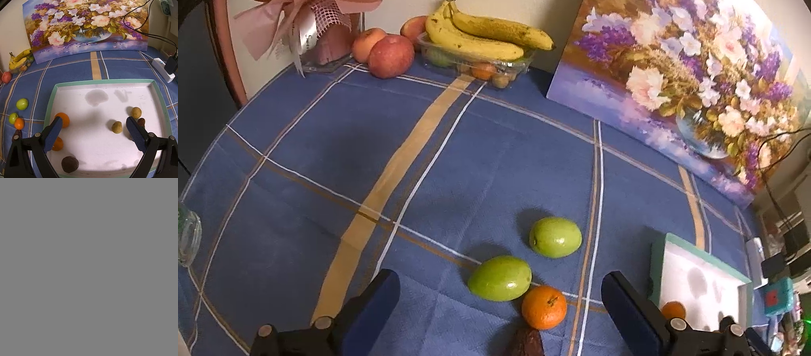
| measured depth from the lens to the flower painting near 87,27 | 28cm |
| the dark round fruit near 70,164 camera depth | 11cm |
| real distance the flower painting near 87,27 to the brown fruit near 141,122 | 37cm |
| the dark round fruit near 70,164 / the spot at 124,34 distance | 47cm |
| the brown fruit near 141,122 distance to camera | 14cm |
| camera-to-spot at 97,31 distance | 29cm |
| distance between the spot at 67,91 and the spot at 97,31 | 27cm |
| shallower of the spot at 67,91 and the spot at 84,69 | the spot at 67,91 |
